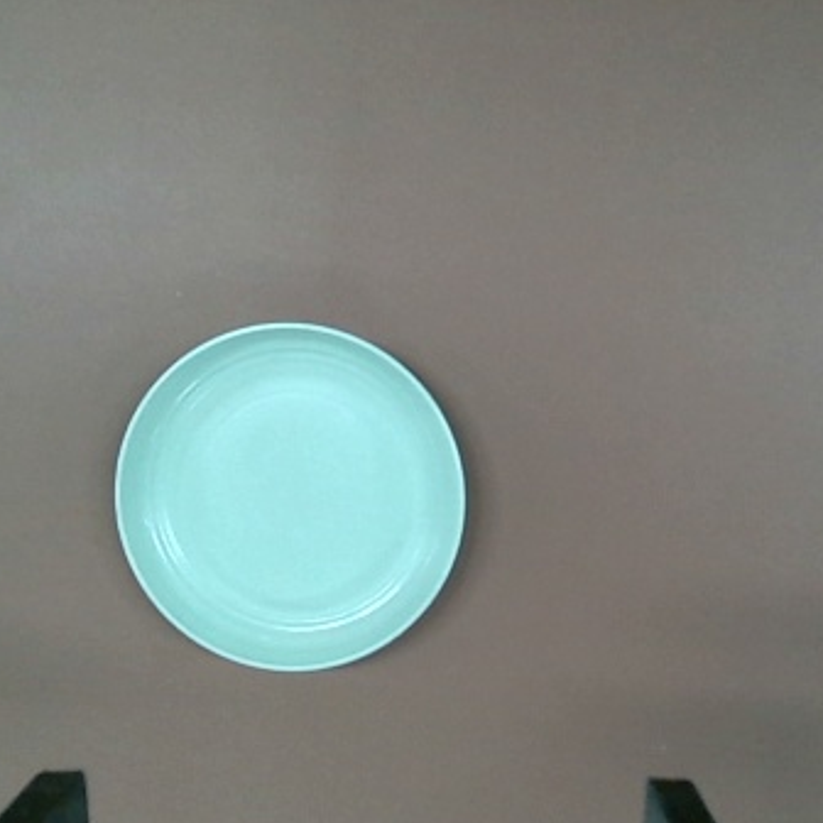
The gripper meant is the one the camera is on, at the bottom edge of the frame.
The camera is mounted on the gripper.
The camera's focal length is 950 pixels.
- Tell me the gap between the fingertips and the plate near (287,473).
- 0.402 m
